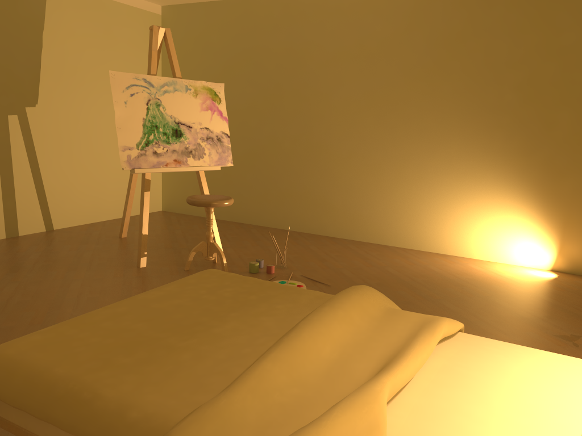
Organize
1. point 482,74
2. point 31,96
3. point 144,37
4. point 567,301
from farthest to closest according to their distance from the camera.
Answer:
point 144,37
point 31,96
point 482,74
point 567,301

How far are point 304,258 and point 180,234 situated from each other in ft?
4.63

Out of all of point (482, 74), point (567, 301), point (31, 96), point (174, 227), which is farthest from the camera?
point (174, 227)

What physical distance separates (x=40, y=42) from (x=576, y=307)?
4.86m

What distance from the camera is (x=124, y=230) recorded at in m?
4.71

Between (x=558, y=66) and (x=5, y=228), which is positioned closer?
(x=558, y=66)

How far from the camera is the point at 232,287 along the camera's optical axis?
2.11 meters

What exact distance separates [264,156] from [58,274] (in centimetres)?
254

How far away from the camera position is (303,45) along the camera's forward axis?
5034 millimetres

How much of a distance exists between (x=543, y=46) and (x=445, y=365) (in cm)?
344

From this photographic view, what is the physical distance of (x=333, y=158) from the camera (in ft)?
16.6

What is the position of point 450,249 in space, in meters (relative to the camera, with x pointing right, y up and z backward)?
(1.46, -0.29, -4.62)

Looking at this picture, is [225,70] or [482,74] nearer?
[482,74]

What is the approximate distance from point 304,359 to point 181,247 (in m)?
3.20

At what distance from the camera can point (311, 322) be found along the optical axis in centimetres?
160

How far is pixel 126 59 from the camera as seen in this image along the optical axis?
5.46m

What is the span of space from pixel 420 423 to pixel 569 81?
3.68 m

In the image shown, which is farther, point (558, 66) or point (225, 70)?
point (225, 70)

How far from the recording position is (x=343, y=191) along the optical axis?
5.04 metres

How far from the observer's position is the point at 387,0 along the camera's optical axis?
4580 millimetres

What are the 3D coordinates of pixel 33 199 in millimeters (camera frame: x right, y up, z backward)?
(-2403, 172, -4699)

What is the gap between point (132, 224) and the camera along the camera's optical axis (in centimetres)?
535

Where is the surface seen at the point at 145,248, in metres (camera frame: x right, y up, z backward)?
(-1.11, -0.24, -3.84)
